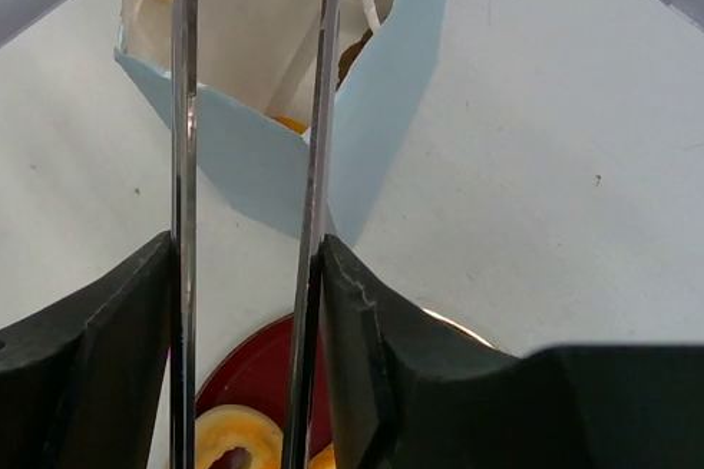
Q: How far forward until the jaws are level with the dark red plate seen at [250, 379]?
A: 0.084 m
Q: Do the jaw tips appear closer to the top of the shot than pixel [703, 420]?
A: yes
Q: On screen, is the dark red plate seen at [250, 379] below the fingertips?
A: yes
